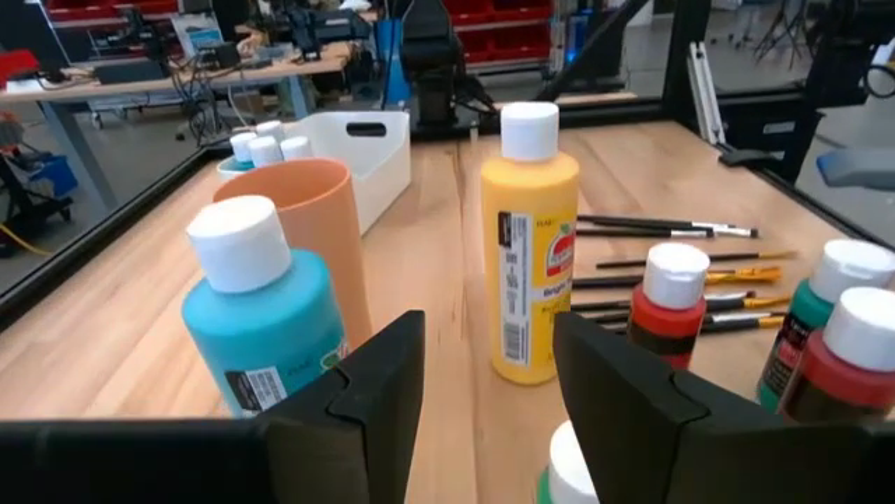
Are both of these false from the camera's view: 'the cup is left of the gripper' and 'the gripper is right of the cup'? no
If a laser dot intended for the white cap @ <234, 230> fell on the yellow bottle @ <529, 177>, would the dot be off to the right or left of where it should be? right
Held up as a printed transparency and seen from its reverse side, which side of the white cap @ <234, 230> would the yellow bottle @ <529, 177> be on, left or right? left
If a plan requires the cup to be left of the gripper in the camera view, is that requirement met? yes
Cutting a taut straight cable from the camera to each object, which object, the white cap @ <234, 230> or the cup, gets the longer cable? the cup
